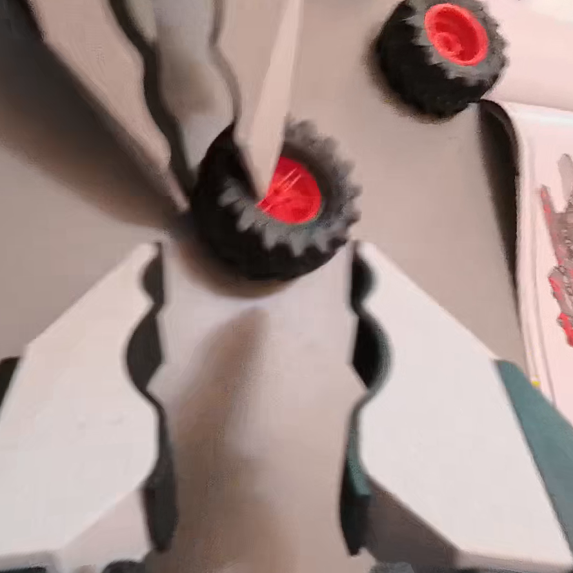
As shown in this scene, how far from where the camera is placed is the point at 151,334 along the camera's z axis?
95 millimetres

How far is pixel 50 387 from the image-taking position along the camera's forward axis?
0.272 feet

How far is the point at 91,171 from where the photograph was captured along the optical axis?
177 mm

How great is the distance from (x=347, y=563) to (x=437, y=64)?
195mm

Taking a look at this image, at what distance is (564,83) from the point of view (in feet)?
0.903

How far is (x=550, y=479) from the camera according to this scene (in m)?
0.073

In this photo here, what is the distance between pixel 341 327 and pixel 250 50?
80mm

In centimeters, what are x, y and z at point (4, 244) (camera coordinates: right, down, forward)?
(-9.0, -1.3, 16.0)

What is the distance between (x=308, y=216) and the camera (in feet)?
0.570

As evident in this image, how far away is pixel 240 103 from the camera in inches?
5.68

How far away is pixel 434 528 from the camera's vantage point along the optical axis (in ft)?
0.214

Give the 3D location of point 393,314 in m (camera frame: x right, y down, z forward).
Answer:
(0.021, 0.006, 0.104)

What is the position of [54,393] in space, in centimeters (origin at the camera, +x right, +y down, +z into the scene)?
(-3.8, 1.7, 8.2)

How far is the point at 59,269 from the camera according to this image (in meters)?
0.165
